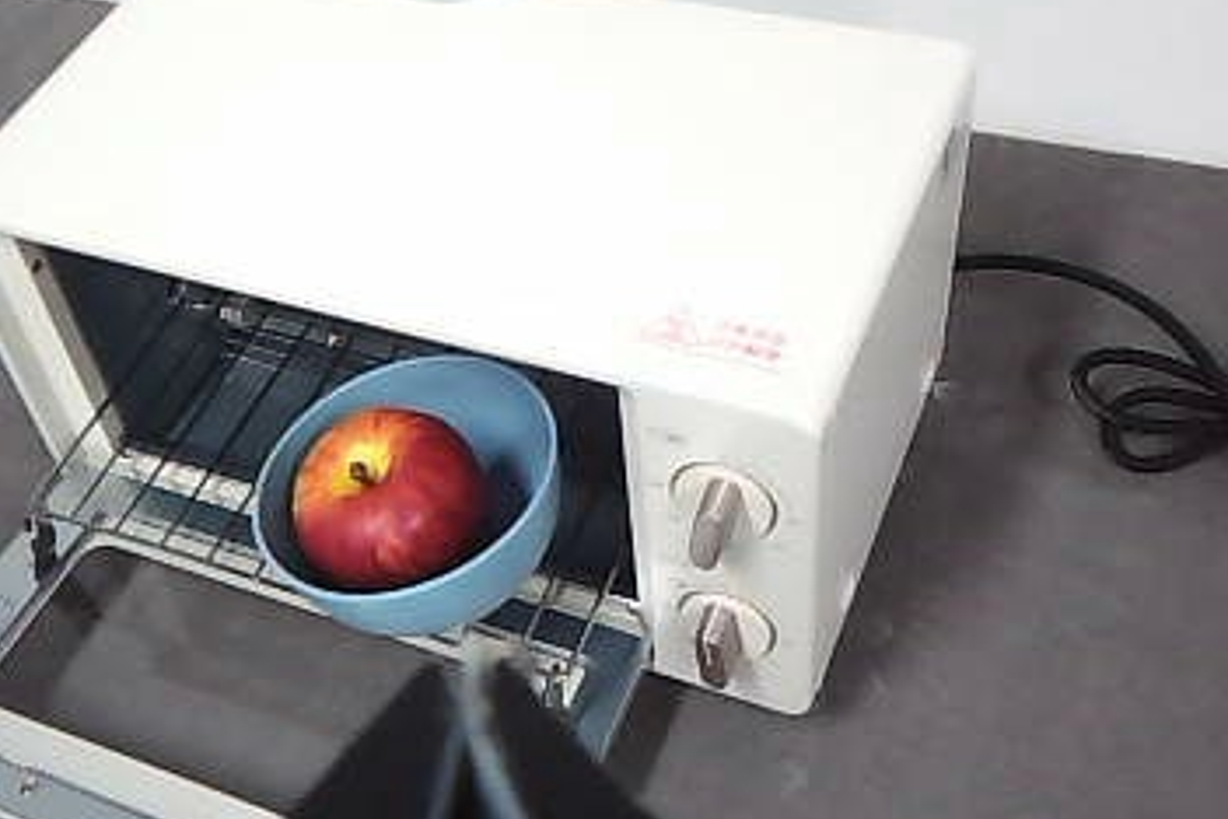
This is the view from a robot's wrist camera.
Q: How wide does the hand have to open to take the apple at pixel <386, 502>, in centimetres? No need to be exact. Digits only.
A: 7
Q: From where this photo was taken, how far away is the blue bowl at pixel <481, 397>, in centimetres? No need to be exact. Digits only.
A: 61
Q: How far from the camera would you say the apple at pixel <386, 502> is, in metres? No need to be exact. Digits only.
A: 0.57
